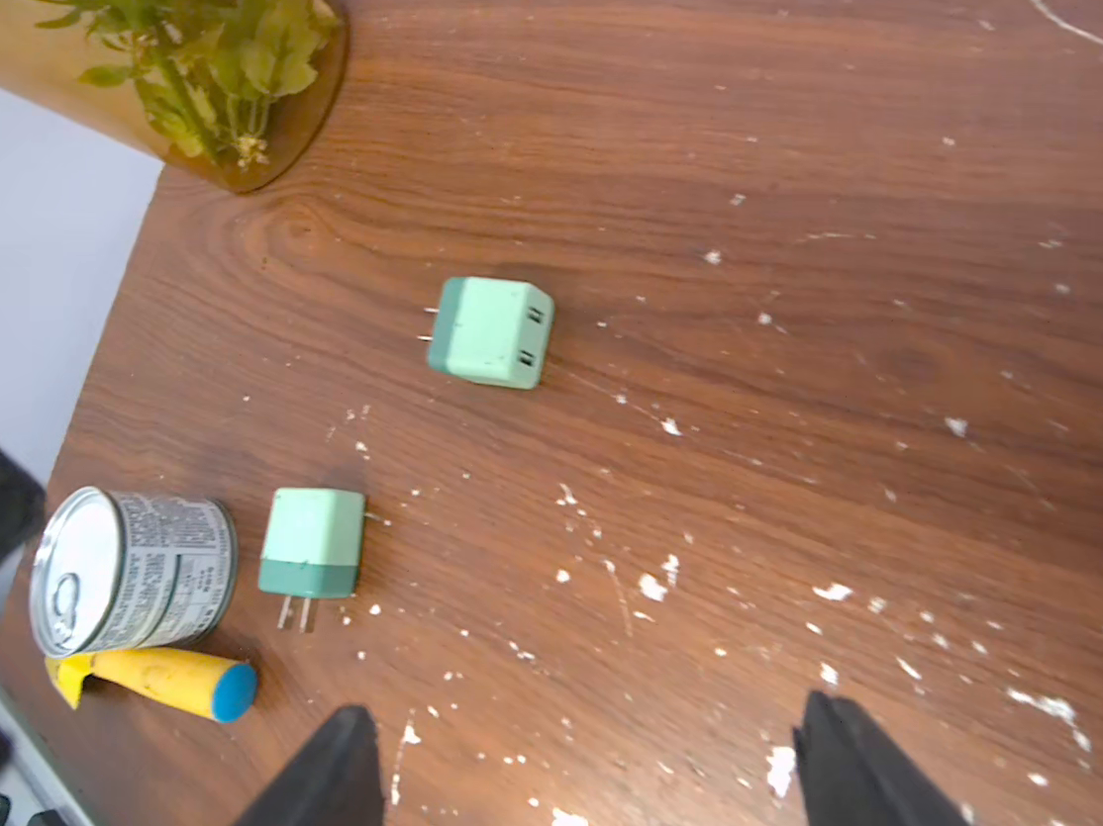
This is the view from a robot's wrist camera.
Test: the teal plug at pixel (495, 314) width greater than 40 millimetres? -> Yep
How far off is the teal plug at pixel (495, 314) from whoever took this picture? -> 300 millimetres
